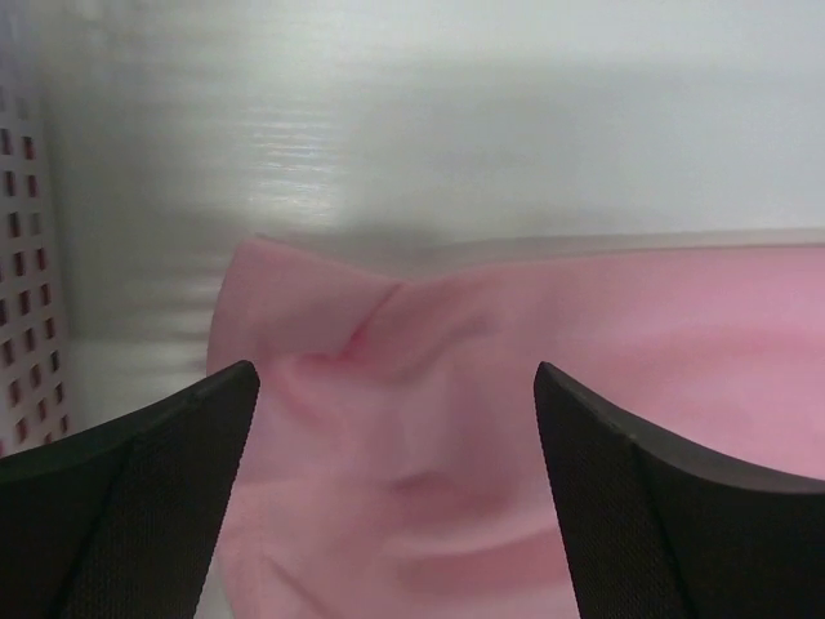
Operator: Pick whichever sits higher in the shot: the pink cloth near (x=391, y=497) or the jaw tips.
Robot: The jaw tips
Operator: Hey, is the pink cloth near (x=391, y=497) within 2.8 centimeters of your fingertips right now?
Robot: No
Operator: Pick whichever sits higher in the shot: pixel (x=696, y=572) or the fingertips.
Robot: The fingertips
